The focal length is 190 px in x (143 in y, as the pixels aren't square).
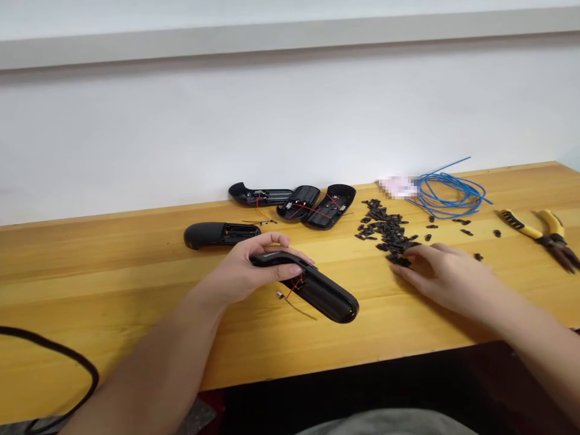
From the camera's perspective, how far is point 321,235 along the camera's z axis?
364 mm

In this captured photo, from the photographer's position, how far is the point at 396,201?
0.405 meters

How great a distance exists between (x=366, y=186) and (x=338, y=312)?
37.4 cm

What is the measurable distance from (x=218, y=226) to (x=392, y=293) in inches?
12.28

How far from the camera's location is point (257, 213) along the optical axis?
41.9 cm

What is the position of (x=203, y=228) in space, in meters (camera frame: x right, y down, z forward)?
(-0.150, 0.026, 0.350)

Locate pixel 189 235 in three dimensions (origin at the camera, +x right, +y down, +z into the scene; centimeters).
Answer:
(-17.5, 4.1, 35.1)

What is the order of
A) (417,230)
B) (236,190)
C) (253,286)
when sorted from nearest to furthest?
(253,286)
(417,230)
(236,190)

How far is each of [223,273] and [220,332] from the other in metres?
0.140

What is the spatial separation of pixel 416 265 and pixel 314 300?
202mm

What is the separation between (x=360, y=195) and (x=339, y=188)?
0.261 ft

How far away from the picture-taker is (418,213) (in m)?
0.375

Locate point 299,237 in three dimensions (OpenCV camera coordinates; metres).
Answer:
(0.018, 0.051, 0.370)

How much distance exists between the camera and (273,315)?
27.1cm

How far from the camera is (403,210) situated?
38.5 centimetres

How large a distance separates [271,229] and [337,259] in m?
0.148

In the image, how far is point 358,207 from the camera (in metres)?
0.405

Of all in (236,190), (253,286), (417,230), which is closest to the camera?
(253,286)

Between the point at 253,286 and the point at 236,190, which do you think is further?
the point at 236,190

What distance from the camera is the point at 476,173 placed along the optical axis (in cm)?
45.7

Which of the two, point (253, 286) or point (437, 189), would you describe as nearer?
point (253, 286)

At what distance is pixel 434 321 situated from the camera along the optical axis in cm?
23.8
